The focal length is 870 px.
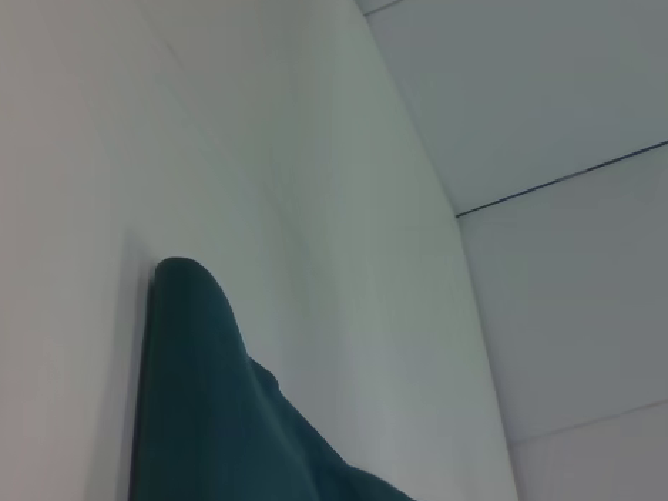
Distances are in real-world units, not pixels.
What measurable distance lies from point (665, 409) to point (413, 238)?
0.385 meters

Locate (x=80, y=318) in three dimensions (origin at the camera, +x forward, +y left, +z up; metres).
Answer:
(0.266, 0.077, -0.021)

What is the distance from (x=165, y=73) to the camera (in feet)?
1.308

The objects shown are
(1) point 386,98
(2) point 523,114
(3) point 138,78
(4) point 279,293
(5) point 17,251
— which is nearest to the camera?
(5) point 17,251

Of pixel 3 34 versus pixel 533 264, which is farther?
pixel 533 264

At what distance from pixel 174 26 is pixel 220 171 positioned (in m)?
0.076

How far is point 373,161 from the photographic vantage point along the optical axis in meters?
0.823

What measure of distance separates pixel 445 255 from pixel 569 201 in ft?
0.927

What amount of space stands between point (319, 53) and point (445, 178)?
548 mm

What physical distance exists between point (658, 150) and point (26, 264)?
1141 millimetres

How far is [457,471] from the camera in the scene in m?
0.734

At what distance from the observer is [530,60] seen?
112.3 centimetres

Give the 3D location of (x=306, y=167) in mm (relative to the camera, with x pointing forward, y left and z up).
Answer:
(583, 18, 56)

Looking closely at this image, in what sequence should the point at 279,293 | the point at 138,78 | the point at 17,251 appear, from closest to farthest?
the point at 17,251 → the point at 138,78 → the point at 279,293

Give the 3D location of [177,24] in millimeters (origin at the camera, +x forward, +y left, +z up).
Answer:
(434, 78, 113)

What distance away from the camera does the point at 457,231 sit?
128.6 centimetres

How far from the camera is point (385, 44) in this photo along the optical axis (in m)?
1.088

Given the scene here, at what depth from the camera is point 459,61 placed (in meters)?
1.116

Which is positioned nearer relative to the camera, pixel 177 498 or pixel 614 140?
pixel 177 498

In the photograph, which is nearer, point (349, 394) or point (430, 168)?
point (349, 394)

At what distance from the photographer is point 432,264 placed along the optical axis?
0.970 meters

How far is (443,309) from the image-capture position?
934 mm

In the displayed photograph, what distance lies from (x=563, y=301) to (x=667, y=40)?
1.186 ft
